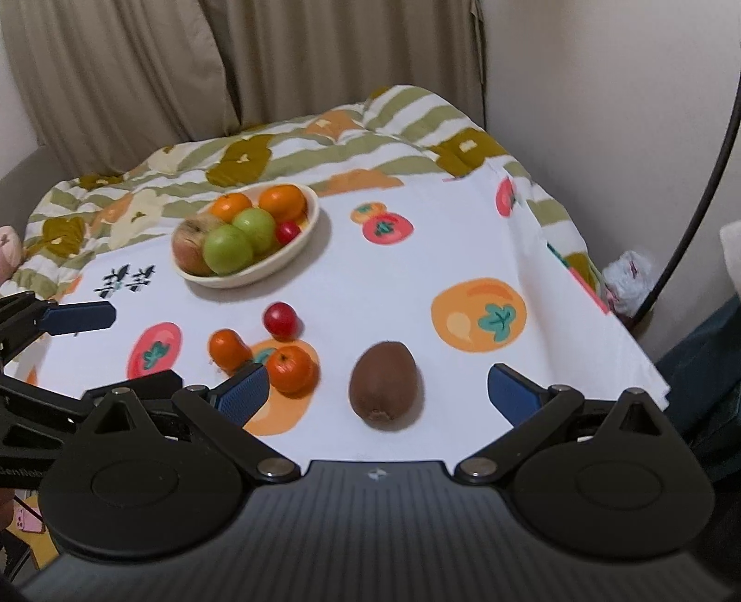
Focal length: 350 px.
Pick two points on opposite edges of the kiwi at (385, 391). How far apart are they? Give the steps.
Physical span: about 6.7 cm
Endpoints: (385, 341), (385, 430)
Span in the image = 430 - 341 = 89 px
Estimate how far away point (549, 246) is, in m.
0.265
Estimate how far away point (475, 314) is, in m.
0.301
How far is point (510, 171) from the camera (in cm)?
70.0
